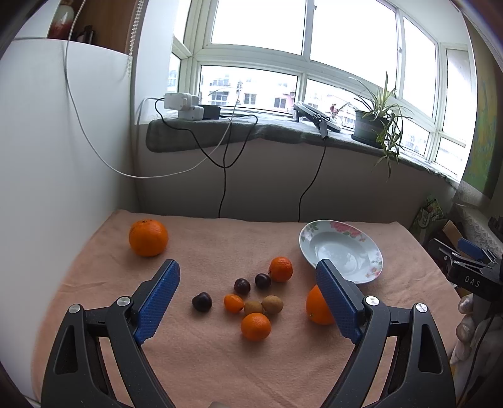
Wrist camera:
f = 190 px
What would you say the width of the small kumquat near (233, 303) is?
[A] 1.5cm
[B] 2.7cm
[B] 2.7cm
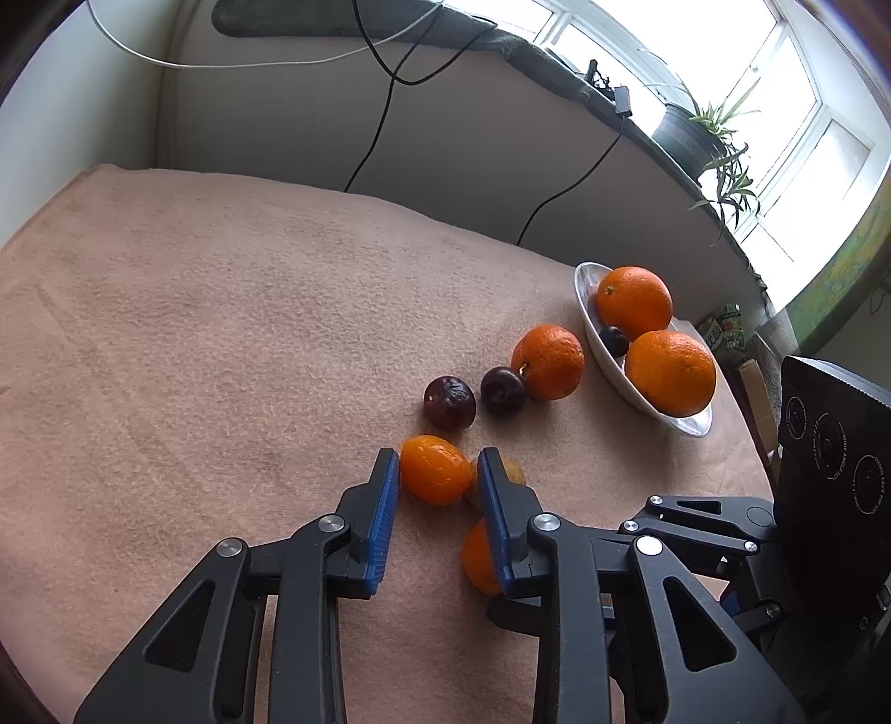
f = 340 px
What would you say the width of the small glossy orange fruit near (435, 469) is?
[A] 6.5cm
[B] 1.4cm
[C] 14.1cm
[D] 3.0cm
[D] 3.0cm
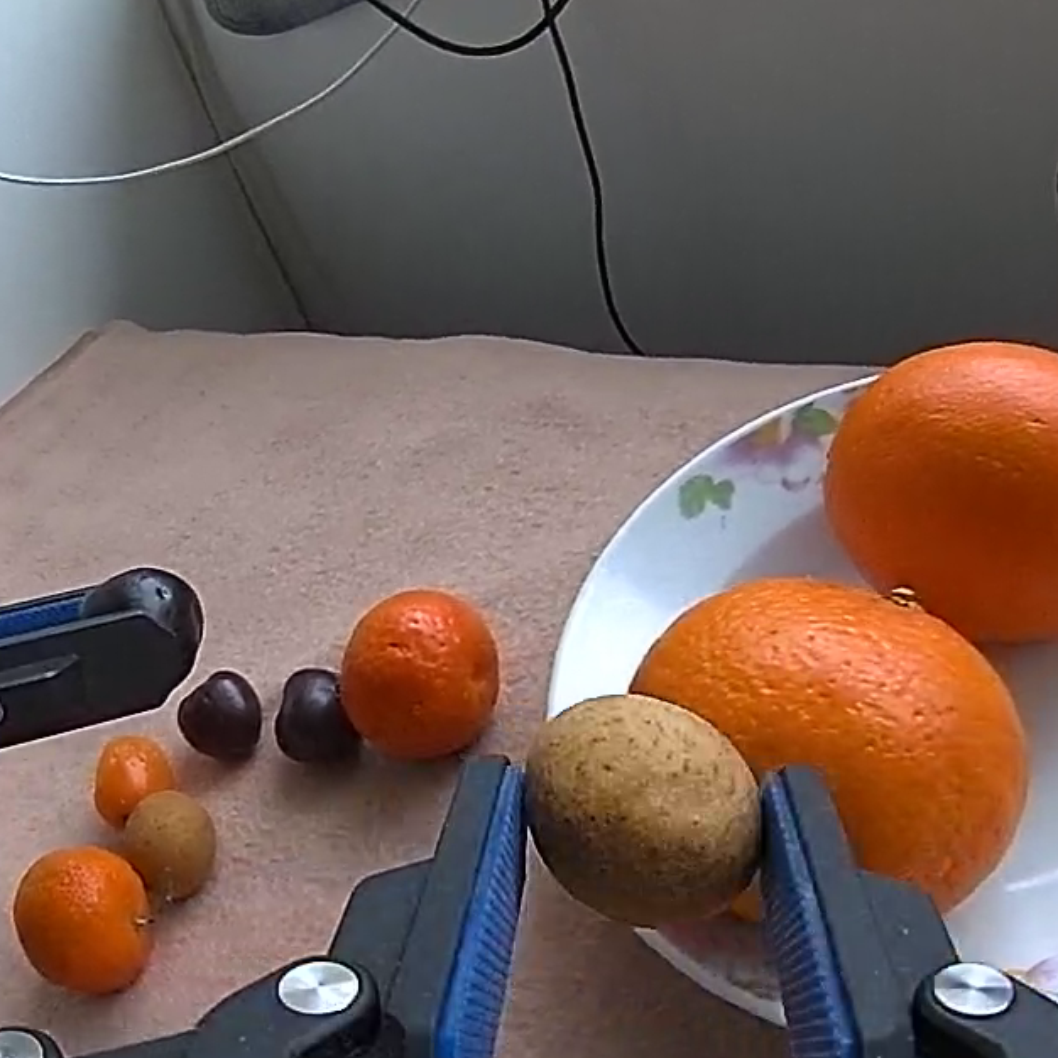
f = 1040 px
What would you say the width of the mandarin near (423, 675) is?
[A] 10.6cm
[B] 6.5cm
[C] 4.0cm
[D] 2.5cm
[C] 4.0cm
